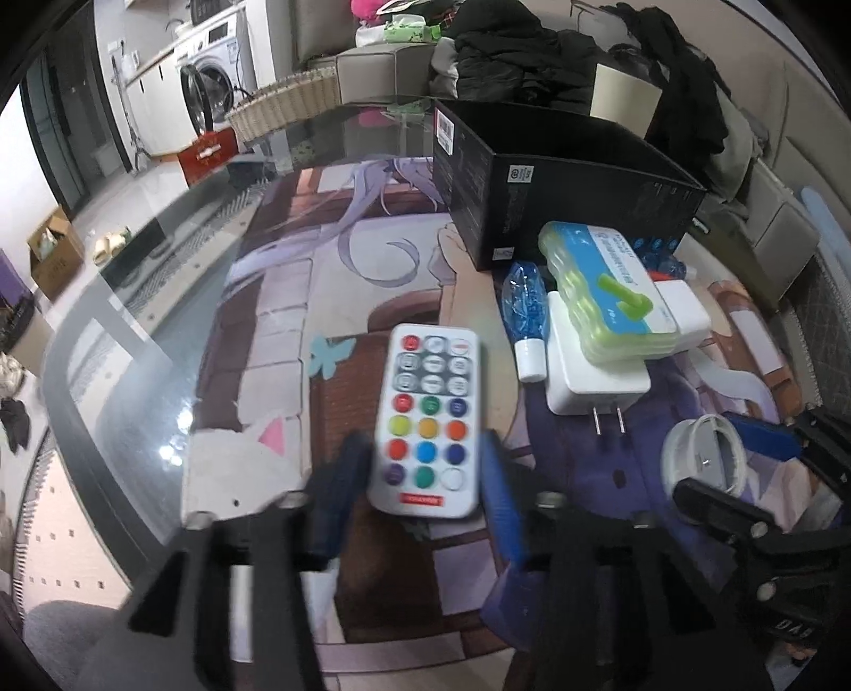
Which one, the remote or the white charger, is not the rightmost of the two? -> the remote
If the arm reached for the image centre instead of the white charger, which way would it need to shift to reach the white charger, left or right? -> right
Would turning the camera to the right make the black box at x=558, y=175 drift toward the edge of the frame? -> no
